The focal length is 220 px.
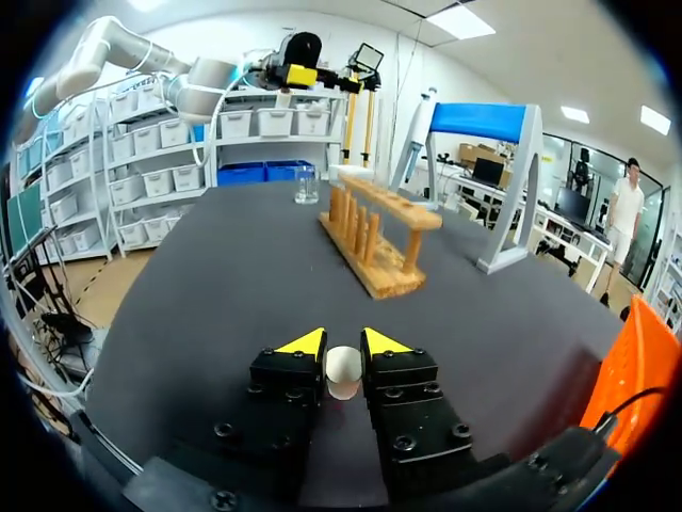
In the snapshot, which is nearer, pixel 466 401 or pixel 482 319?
pixel 466 401

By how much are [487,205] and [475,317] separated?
3.334 m

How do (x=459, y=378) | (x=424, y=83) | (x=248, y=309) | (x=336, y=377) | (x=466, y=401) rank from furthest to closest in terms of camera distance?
(x=424, y=83), (x=248, y=309), (x=459, y=378), (x=466, y=401), (x=336, y=377)

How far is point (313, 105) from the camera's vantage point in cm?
153.2

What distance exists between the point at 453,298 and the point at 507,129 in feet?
0.918

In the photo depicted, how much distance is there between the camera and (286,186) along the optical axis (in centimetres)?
71.0

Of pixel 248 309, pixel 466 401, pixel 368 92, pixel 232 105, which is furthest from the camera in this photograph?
pixel 368 92

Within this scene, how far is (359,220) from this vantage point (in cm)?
26.9

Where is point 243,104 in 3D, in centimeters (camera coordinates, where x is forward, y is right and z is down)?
(170.5, -100.7, -143.4)

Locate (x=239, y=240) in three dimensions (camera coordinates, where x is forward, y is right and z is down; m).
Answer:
(0.325, -0.167, -0.015)

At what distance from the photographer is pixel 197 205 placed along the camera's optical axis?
18.99 inches

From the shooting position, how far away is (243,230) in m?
0.360

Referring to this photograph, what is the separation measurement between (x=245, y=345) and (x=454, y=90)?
3841mm

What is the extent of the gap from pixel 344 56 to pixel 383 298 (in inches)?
109.62

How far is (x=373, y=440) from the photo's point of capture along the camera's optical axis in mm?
99

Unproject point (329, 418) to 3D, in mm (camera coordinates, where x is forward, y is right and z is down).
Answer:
(112, -10, 106)

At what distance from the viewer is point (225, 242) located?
0.316 metres

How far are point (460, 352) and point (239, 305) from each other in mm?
210

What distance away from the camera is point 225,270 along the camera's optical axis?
0.820 ft

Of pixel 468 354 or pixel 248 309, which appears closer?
pixel 468 354

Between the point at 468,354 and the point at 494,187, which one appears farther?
the point at 494,187

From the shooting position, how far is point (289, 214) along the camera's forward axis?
1.464 feet

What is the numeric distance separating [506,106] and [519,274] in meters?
0.282
